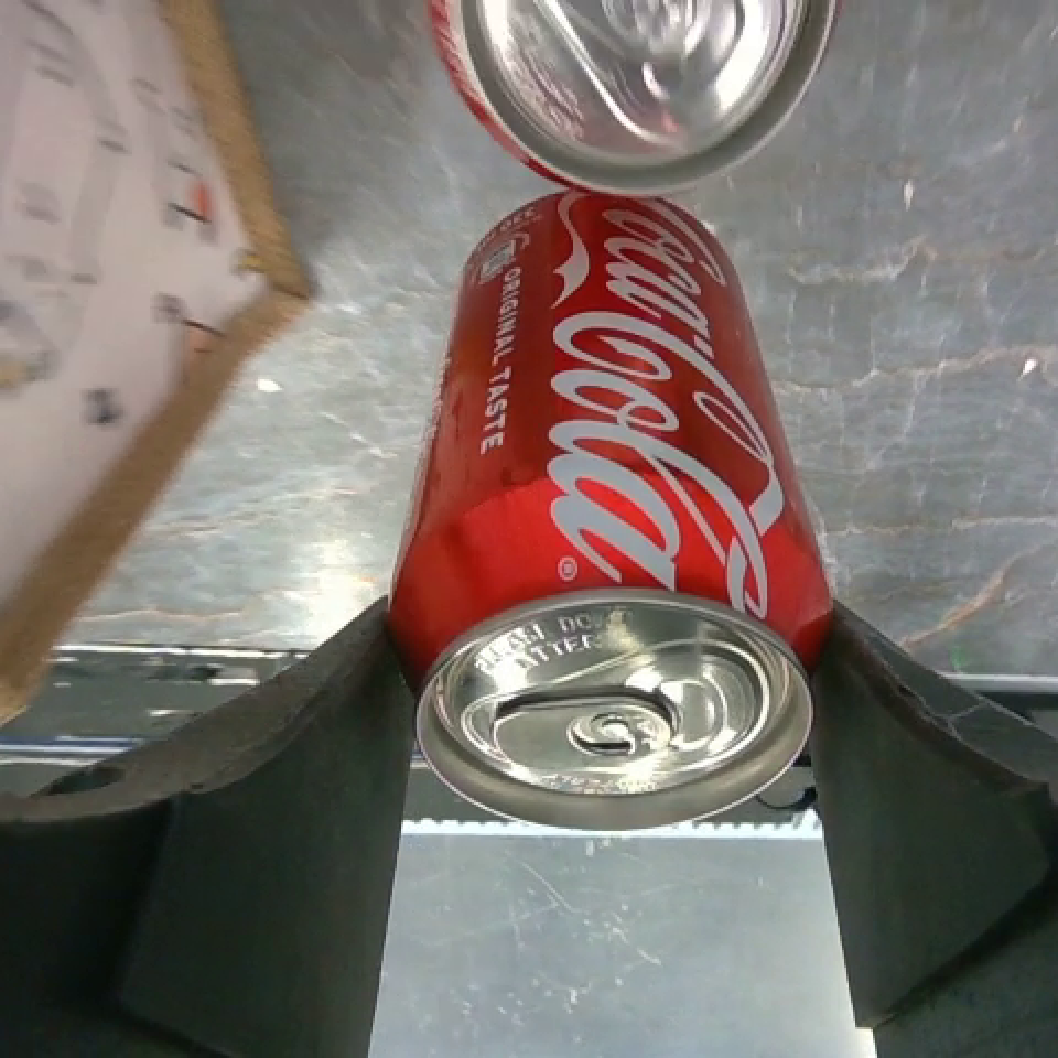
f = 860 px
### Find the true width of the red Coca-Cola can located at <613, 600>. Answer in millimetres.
About 59 millimetres.

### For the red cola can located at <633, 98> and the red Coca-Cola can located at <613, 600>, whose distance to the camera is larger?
The red cola can.

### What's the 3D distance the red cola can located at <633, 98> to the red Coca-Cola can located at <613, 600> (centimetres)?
About 7.7 centimetres.

